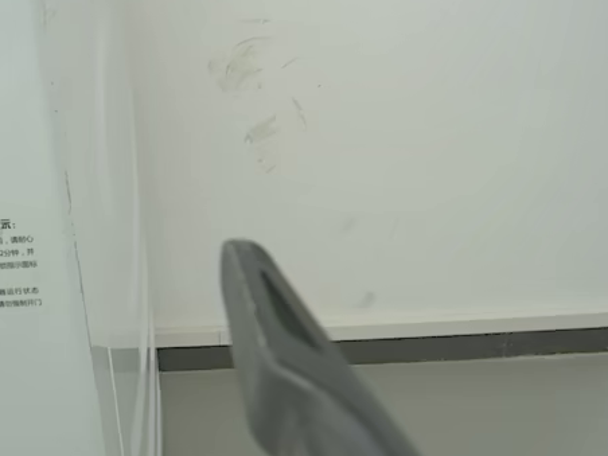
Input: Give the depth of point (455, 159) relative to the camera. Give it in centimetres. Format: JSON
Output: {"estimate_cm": 97.9}
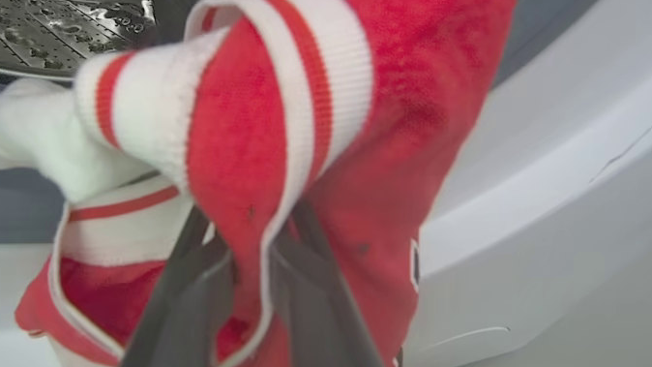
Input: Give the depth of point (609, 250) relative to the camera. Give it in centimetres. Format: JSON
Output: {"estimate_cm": 31.8}
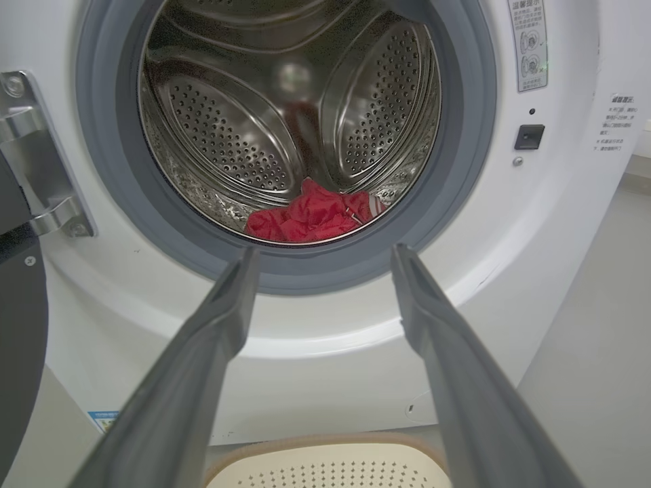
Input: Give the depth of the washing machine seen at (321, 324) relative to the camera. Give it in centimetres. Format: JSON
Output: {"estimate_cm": 40.8}
